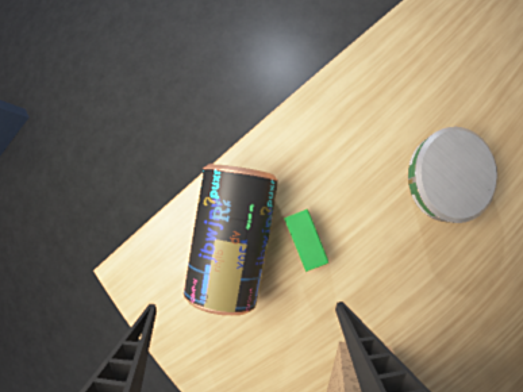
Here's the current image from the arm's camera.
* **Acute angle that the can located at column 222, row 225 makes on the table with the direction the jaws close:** 81°
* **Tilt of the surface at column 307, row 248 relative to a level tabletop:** 0°
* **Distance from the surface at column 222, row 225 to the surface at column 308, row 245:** 8.0 cm
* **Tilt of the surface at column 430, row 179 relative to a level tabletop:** 0°
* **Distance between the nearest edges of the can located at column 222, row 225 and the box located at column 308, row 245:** 1.1 cm
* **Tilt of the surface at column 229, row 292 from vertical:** 65°
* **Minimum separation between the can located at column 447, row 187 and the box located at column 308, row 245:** 9.6 cm
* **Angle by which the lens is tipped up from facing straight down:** 10°
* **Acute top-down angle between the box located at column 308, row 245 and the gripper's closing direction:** 68°
